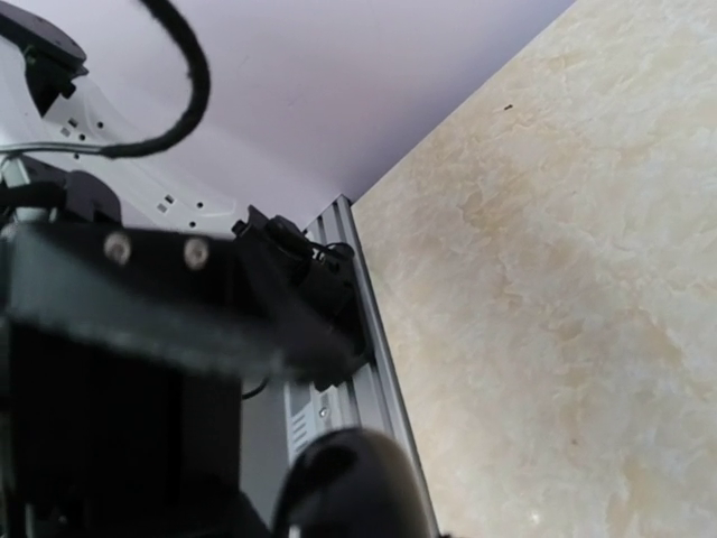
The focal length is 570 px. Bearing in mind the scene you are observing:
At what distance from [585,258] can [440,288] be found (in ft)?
0.458

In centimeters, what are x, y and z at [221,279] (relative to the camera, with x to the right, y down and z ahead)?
(-3.3, 0.3, 14.3)

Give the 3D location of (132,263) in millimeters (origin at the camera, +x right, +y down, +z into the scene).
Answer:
(-52, -1, 130)

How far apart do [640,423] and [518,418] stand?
85 mm

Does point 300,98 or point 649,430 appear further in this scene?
point 300,98

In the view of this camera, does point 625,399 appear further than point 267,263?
Yes

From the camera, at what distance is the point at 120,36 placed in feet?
2.018

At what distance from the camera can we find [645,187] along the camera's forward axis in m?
0.389

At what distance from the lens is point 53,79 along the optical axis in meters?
0.413

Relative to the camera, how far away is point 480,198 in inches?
21.04

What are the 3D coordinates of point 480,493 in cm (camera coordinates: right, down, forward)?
(8.2, 14.4, 34.9)

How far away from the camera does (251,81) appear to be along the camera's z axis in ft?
2.206

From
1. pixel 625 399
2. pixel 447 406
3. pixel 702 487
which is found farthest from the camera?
pixel 447 406

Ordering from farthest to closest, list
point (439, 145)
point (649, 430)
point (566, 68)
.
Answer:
point (439, 145) → point (566, 68) → point (649, 430)

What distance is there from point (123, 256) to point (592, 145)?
43.1cm

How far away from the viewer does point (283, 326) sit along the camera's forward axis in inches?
4.43

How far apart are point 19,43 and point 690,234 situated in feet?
1.623

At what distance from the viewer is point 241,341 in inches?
3.71

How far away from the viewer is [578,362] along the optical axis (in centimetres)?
35.2

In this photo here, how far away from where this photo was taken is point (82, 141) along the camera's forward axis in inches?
17.25

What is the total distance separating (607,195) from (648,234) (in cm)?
5.9

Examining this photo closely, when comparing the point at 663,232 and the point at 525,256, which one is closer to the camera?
the point at 663,232

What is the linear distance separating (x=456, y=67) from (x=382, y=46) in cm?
10.0
